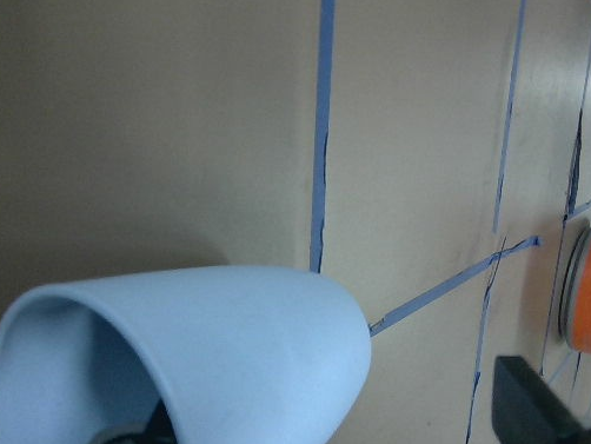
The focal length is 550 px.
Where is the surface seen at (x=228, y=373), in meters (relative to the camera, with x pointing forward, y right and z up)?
(0.135, -0.016, -0.037)

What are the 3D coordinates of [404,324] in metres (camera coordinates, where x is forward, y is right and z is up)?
(0.348, 0.069, -0.065)

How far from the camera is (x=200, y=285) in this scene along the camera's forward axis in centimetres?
15.6

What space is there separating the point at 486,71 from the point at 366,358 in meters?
0.255

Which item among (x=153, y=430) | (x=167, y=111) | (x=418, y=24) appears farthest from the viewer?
(x=418, y=24)

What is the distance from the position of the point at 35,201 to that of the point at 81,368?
0.177ft

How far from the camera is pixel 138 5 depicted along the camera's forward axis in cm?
16.8

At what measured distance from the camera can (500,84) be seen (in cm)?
39.6

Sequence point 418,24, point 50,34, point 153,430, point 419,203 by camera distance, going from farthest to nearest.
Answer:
point 419,203 → point 418,24 → point 50,34 → point 153,430

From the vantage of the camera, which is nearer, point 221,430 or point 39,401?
point 221,430

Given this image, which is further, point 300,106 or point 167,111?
point 300,106

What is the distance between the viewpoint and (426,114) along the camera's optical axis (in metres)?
0.318

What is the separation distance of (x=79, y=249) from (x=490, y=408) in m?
0.482

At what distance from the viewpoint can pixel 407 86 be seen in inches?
11.67

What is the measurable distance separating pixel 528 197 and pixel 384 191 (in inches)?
10.26

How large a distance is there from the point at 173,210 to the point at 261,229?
46 mm

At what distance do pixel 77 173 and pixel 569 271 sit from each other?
65.8cm

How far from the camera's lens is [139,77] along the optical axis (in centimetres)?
17.3

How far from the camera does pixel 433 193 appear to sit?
34.4 cm

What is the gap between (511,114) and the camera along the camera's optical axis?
426mm

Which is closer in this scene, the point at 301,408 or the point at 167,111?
the point at 301,408

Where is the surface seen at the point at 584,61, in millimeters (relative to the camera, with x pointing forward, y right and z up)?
(561, 297, 165)

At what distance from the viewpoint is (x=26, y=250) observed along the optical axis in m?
0.155
